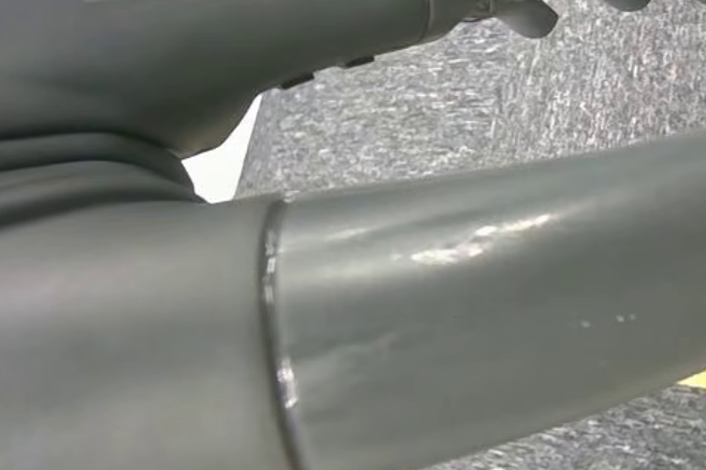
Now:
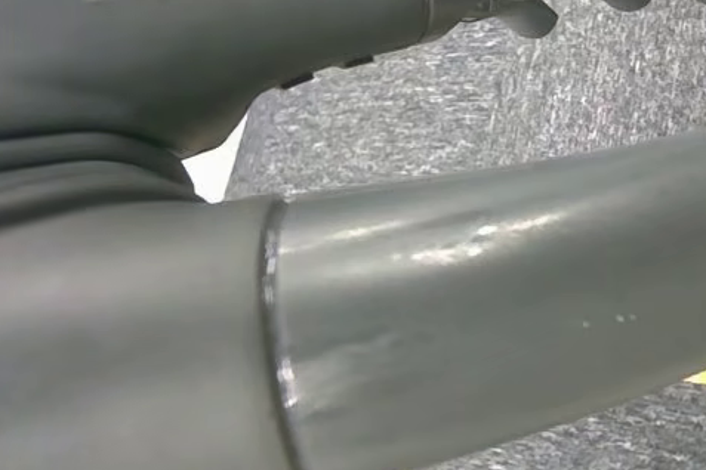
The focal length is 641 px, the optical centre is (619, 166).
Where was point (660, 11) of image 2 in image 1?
[658, 15]
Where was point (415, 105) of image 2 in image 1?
[417, 111]
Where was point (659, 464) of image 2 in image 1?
[658, 467]
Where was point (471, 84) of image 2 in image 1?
[472, 90]
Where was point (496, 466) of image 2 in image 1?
[498, 468]
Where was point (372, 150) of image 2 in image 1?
[376, 156]
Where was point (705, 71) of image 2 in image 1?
[701, 76]
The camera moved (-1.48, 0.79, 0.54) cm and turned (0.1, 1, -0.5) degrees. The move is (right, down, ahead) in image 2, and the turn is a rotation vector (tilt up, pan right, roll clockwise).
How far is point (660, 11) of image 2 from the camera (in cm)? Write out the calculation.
Same point in image 1: (658, 15)
Lens distortion: small
Corrected for the turn = (658, 15) rotated by (-0.1, -1, 0.5) degrees = (648, 17)
Disparity in x = 648 − 660 = -12 px
Pixels from centre = 648 − 619 = 29 px
Depth = (focal length × move right − pixels from centre × move ahead) / disparity = (641 × (-1.48) − 29 × 0.54) / (-12) = (-948.68 − 15.66) / (-12) = -964.34 / (-12) = 80.4 cm
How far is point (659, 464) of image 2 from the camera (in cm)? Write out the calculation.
Same point in image 1: (658, 467)
Lens distortion: small
Corrected for the turn = (658, 467) rotated by (-0.1, -1, 0.5) degrees = (644, 468)
Disparity in x = 644 − 659 = -15 px
Pixels from centre = 644 − 619 = 25 px
Depth = (focal length × move right − pixels from centre × move ahead) / disparity = (641 × (-1.48) − 25 × 0.54) / (-15) = (-948.68 − 13.5) / (-15) = -962.18 / (-15) = 64.1 cm
